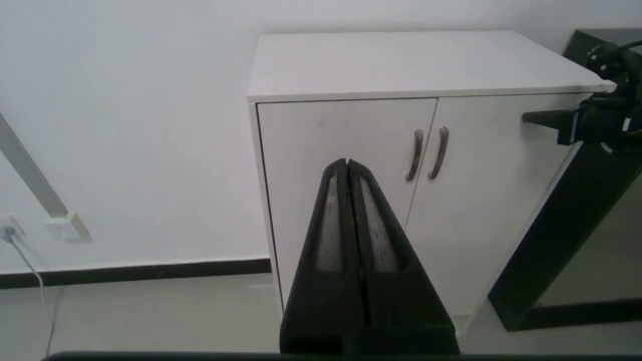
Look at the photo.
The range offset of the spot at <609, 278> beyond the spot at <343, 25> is 15.4 cm.
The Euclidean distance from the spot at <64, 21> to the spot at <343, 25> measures 44.3 cm.
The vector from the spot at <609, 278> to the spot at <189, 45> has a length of 96.6 cm.
